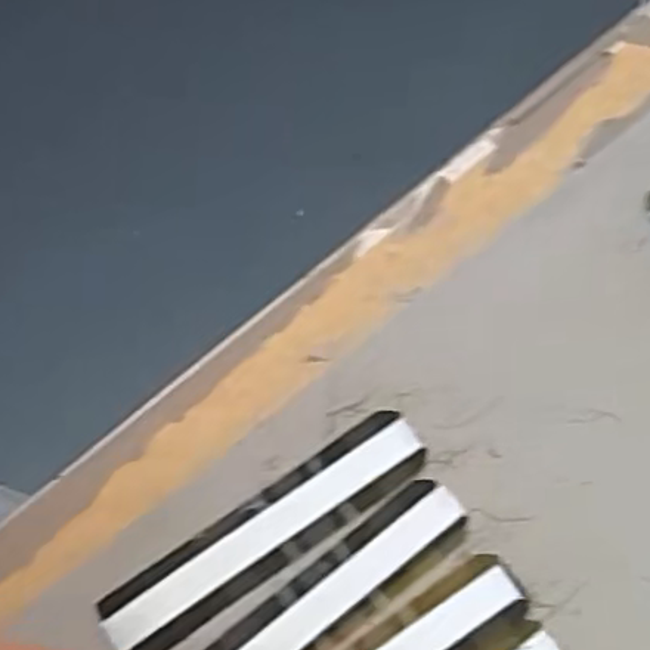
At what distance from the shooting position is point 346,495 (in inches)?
14.80

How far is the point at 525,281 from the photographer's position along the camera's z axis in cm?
40.0

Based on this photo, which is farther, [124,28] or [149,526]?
[124,28]

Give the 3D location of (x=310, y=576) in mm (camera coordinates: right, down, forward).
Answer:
(-6, 100, 367)

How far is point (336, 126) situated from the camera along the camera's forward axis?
6.341 feet

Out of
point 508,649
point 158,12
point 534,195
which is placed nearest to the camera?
point 508,649

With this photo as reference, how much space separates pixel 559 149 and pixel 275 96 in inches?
59.20

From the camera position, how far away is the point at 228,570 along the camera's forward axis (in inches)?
14.58

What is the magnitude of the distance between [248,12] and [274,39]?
6.4 centimetres

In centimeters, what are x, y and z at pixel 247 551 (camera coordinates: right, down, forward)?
(-3.1, 9.1, 37.2)

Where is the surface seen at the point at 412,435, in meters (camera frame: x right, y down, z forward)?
(0.036, 0.045, 0.381)

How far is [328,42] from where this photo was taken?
6.216 ft

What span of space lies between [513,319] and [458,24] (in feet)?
5.35

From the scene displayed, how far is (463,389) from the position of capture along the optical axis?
0.39m

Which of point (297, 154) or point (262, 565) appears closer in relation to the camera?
point (262, 565)

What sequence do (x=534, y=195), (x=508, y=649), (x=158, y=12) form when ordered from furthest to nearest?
(x=158, y=12)
(x=534, y=195)
(x=508, y=649)

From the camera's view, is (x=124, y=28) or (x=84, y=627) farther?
(x=124, y=28)

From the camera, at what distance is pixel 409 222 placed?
16.35 inches

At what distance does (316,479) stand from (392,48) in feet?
5.52

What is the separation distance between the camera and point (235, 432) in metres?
0.39

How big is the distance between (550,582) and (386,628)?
67 millimetres

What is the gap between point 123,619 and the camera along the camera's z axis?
366 millimetres

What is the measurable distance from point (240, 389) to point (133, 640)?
0.11 metres
